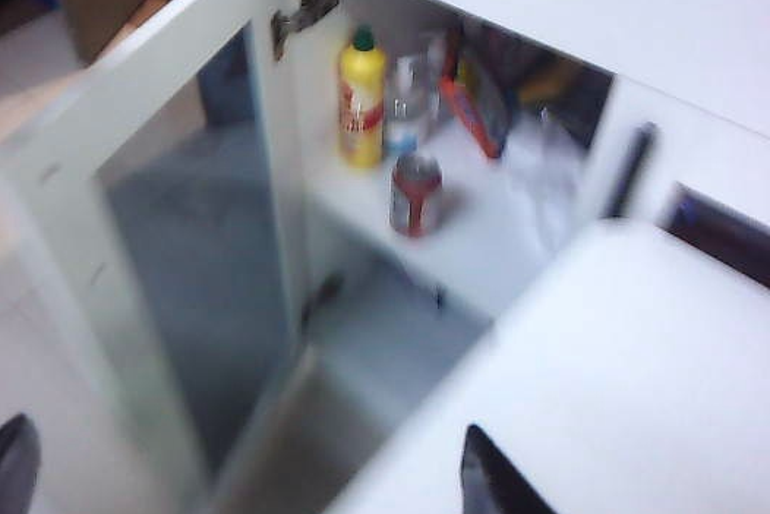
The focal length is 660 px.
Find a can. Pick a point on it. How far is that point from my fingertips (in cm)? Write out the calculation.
Where the fingertips would meet: at (247, 437), depth ≈ 9.6 cm
Can: at (416, 173), depth ≈ 84.7 cm
Forward = object depth − fingertip depth = 84.7 − 9.6 = 75.1 cm
Right of the fingertips ≈ 14.5 cm
Down from the fingertips ≈ -4.3 cm
Straight-line distance = √(forward² + right² + down²) = √(75.1² + 14.5² + (-4.3)²) = 76.6 cm
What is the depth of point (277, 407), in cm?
130.2
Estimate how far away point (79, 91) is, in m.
0.519
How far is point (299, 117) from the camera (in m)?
0.894
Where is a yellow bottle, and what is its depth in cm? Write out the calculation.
Pixel: (362, 69)
Edges: (340, 95), (382, 95)
Size in the image = 382 − 340 = 42 px
Physical size ≈ 5.8 cm
Depth = focal length × physical size ÷ size in the image = 660 × 5.8 ÷ 42 = 91.1 cm
